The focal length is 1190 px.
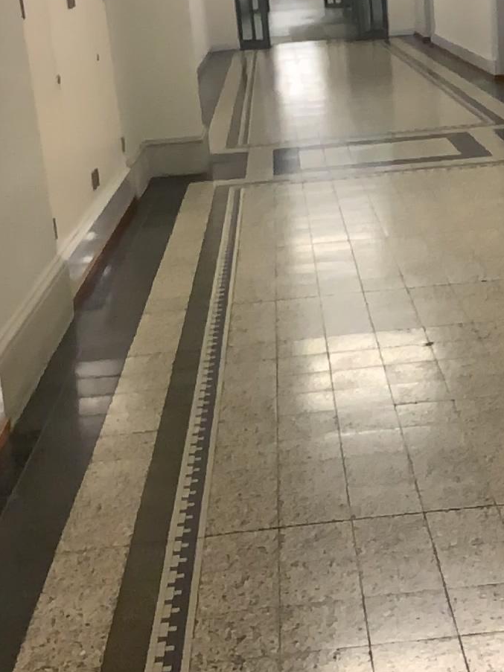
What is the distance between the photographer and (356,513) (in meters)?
3.28

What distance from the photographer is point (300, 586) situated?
9.72ft

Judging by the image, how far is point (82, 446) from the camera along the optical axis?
12.8 feet

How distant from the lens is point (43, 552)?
3.27 m

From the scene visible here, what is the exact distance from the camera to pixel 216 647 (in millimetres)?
2755

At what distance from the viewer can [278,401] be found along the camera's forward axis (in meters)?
4.10

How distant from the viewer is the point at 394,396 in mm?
4036
